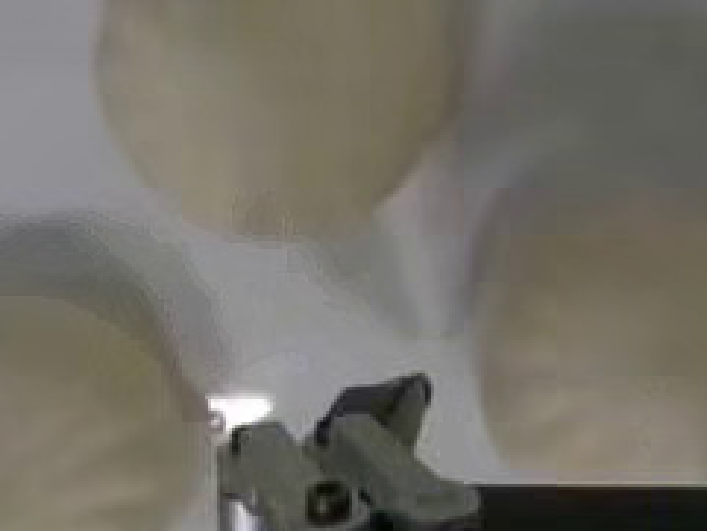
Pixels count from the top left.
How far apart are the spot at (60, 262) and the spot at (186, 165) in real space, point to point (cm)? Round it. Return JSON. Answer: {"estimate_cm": 4}
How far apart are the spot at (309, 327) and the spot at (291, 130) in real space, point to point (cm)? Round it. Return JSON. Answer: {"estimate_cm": 5}
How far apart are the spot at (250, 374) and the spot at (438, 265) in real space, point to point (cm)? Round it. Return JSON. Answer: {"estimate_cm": 5}
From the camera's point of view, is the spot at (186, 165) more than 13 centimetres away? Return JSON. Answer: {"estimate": true}
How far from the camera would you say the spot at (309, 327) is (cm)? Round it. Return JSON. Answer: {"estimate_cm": 25}
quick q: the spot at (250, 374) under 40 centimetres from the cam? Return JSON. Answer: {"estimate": true}
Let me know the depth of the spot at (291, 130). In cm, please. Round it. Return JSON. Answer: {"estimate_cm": 25}
